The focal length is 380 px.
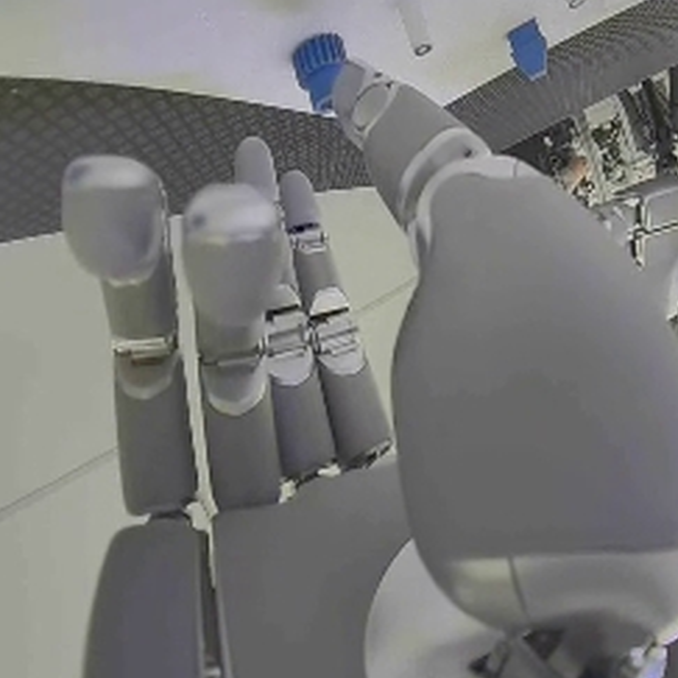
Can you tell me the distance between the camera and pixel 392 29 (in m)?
0.128

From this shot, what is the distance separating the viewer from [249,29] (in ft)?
0.340

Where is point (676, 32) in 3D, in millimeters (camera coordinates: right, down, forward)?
(343, -239, 225)

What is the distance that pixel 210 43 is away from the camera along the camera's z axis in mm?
104

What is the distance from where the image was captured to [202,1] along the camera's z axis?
8.5 centimetres

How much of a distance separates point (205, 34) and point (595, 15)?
217mm

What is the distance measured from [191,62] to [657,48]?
45.9cm

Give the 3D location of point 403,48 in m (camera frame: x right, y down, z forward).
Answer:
(0.026, -0.104, 0.146)

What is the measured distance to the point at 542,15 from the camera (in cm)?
14.6

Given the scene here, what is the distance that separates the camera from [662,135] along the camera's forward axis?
0.490 m

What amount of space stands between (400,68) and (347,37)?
0.148 feet

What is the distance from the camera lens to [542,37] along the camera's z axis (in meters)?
0.150

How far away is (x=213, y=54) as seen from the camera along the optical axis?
0.110 meters

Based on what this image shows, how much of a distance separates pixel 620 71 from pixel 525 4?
325 millimetres

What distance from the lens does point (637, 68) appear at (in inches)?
12.38

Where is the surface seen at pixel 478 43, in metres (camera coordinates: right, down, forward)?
(0.071, -0.123, 0.162)
